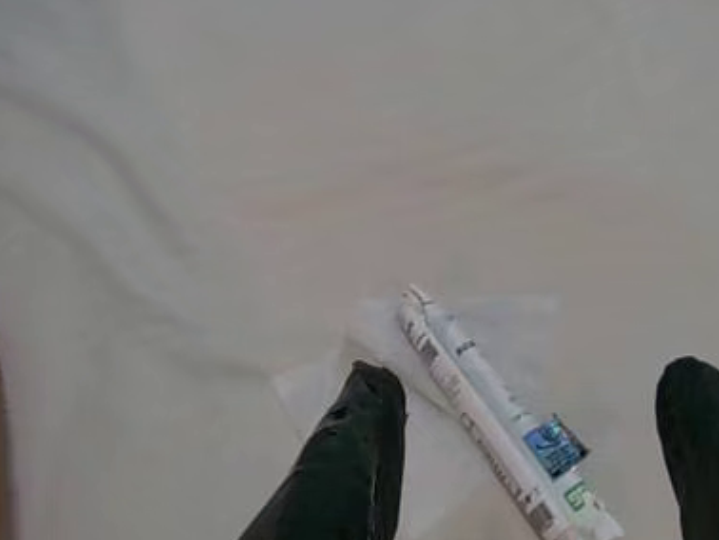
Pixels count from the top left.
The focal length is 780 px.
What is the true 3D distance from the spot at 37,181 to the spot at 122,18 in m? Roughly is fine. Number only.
0.14
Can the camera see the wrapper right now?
Yes.
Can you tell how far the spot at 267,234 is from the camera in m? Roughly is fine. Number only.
0.44
